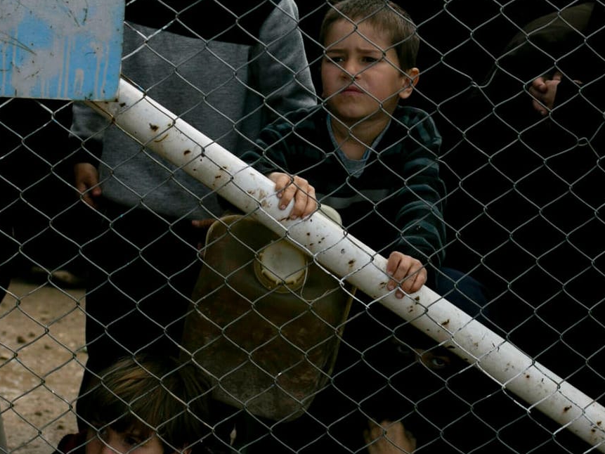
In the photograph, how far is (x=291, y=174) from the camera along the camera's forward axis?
15.3ft

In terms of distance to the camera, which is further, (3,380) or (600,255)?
(3,380)

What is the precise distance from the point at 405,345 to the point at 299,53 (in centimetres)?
78

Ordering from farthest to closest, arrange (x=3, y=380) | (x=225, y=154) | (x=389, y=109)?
1. (x=3, y=380)
2. (x=389, y=109)
3. (x=225, y=154)

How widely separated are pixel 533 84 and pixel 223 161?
1478mm

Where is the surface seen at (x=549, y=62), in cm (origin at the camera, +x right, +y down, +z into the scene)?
(61, -41, 544)

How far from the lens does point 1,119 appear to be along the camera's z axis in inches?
208

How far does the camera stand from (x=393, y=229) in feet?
15.9

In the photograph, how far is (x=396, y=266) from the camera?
4301 millimetres

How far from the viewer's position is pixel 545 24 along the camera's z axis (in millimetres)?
5375

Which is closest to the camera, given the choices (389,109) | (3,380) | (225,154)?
(225,154)

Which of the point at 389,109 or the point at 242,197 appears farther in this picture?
the point at 389,109

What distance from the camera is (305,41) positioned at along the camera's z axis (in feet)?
19.0

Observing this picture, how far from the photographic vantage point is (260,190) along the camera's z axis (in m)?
4.17

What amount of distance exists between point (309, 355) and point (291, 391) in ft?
0.41

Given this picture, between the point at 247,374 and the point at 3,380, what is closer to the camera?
the point at 247,374

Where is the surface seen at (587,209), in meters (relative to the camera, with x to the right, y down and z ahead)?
(0.63, -0.04, 4.84)

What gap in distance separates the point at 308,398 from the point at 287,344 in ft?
0.41

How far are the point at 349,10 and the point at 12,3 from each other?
1365 millimetres

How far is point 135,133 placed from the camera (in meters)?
4.04

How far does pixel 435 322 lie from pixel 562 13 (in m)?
1.38

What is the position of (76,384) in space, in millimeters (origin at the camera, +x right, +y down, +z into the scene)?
(-844, 589, 8130)

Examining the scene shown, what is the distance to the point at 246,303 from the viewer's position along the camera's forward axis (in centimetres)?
467
